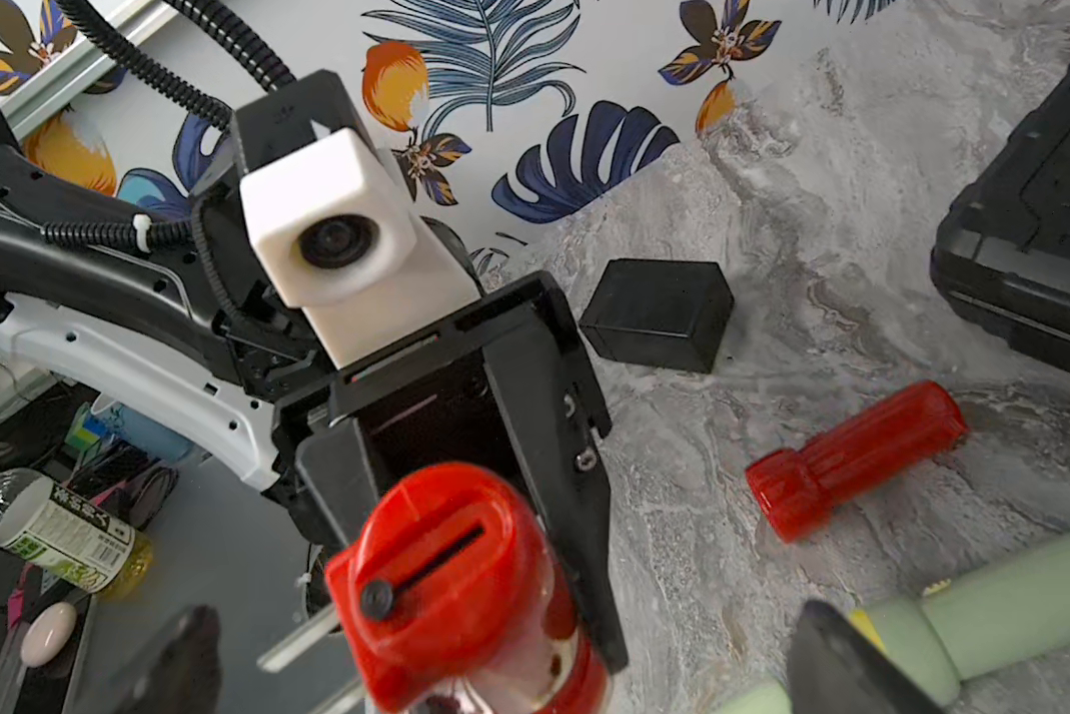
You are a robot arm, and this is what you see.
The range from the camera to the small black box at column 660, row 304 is 53.0 cm.
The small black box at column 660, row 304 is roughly 11.1 cm across.
